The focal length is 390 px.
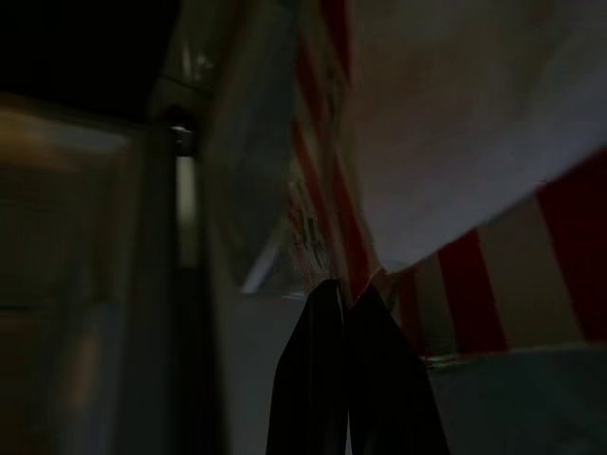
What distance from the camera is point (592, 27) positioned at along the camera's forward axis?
78mm

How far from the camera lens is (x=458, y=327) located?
9.3 centimetres

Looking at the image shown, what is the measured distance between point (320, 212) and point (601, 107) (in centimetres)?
6.7

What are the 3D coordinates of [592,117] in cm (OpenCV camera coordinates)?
(5.9, -2.1, 7.7)

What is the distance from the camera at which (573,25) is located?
79mm

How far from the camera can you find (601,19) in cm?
7.7

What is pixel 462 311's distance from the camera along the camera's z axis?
0.301ft

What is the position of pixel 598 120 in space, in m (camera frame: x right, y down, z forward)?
(0.060, -0.021, 0.077)

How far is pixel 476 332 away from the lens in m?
0.091

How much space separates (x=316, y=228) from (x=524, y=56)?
0.064 meters

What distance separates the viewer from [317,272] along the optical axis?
104 millimetres

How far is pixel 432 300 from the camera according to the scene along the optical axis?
96 millimetres

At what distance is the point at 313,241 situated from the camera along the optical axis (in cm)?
11.1

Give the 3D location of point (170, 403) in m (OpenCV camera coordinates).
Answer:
(-0.090, 0.124, 0.261)

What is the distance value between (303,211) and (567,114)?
7.0 centimetres
